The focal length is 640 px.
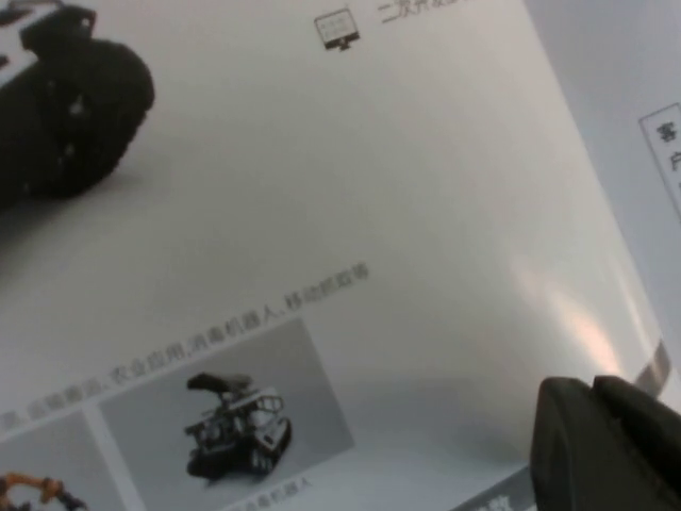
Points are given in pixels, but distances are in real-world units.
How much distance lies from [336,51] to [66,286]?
78 millimetres

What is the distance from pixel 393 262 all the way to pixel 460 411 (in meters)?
0.037

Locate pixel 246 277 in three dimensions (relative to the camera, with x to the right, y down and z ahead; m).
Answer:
(-0.019, 0.003, 0.138)

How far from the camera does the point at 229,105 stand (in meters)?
0.141

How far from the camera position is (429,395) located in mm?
143

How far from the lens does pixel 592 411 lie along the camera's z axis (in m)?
0.096

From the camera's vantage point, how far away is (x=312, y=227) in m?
0.141

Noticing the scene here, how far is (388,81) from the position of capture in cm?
14.8

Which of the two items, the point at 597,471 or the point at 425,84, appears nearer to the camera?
the point at 597,471

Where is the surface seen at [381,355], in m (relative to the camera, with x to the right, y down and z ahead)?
(0.010, 0.020, 0.142)

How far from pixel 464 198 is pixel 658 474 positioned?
7.8cm

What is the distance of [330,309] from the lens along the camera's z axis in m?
0.141

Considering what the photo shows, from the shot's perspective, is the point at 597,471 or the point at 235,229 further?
the point at 235,229

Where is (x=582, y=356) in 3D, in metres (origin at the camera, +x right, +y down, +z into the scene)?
(0.058, 0.022, 0.152)

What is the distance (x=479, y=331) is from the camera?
14.7 centimetres

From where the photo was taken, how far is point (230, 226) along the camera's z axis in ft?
0.455

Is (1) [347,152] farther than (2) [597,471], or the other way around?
(1) [347,152]

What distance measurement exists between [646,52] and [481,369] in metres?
0.110

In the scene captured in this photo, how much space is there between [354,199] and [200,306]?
0.041m

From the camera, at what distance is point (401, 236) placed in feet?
0.474
